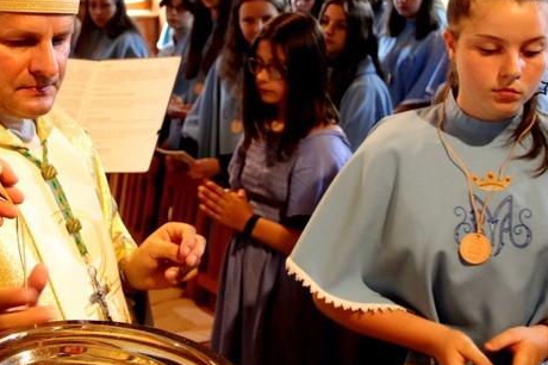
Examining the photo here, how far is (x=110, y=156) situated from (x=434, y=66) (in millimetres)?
3060

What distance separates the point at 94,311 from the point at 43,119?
0.44 meters

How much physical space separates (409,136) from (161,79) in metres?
1.36

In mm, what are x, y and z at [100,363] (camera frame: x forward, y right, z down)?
(1080, -230, 239)

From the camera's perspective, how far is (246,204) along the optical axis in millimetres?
3013

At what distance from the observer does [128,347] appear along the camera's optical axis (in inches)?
43.0

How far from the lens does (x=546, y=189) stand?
74.3 inches

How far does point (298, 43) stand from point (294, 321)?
1017 millimetres

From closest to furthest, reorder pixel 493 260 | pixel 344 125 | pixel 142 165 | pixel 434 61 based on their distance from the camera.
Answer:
1. pixel 493 260
2. pixel 142 165
3. pixel 344 125
4. pixel 434 61

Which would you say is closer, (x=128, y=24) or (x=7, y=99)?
(x=7, y=99)

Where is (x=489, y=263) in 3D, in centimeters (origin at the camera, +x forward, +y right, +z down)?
(185, 48, 18)

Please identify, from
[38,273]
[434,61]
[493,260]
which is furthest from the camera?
[434,61]

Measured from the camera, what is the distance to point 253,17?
4.29 metres

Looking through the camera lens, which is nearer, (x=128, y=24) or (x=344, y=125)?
(x=344, y=125)

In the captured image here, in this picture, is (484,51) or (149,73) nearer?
(484,51)

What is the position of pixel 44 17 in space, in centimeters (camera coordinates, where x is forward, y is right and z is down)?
(152, -44, -31)

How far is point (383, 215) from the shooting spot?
6.31 feet

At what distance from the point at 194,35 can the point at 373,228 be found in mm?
3920

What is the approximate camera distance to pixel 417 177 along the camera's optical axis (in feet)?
6.26

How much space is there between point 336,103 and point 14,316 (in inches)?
112

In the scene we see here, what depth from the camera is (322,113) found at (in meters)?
3.02

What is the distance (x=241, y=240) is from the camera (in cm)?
312

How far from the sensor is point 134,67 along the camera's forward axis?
10.3 feet
